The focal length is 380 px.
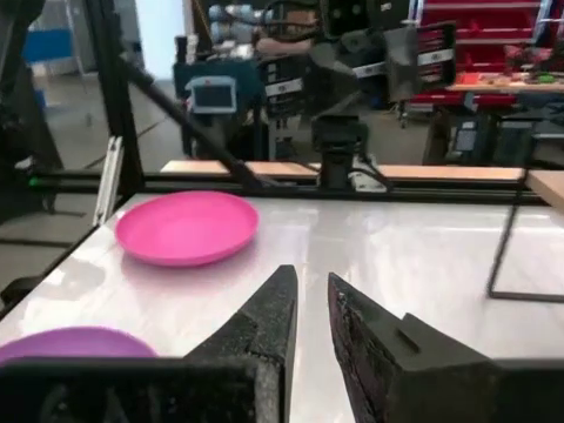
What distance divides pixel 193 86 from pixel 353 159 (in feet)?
6.572

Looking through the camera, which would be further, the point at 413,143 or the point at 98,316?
the point at 413,143

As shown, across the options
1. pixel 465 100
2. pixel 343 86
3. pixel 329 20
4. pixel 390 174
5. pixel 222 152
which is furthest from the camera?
pixel 465 100

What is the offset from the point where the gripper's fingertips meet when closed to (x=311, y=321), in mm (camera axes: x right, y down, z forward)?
(23, 92, 275)

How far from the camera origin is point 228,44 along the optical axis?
238.5 centimetres

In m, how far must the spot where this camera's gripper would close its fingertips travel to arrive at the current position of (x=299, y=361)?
0.256

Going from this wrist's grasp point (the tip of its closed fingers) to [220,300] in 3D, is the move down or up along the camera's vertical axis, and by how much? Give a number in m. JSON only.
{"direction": "down", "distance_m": 0.077}

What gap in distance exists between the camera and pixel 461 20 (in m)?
3.426

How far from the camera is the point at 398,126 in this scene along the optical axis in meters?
4.003

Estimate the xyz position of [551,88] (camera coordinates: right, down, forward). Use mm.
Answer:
(1730, -789, 2490)

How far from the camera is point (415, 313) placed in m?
0.396

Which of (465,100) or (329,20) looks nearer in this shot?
(329,20)

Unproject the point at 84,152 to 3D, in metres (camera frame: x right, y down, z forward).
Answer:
(-1.782, -0.533, 3.351)

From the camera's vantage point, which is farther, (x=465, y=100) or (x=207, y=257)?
(x=465, y=100)

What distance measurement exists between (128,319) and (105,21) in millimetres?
418

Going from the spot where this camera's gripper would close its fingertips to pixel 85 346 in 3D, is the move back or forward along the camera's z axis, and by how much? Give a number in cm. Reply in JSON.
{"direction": "forward", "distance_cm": 21.0}

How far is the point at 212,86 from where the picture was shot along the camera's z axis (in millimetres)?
2365

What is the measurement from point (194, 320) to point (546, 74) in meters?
3.245

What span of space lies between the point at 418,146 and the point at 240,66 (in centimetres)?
182.7

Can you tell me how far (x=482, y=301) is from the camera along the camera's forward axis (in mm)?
415

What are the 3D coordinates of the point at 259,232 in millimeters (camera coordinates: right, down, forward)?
(-33, 29, 543)

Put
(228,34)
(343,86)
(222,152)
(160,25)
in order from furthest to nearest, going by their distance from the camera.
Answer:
(160,25) > (228,34) > (222,152) > (343,86)

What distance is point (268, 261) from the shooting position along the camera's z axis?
0.479m

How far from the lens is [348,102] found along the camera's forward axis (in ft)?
1.105

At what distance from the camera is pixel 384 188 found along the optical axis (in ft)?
2.073

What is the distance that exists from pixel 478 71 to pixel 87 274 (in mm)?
3721

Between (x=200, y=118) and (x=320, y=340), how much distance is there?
7.893ft
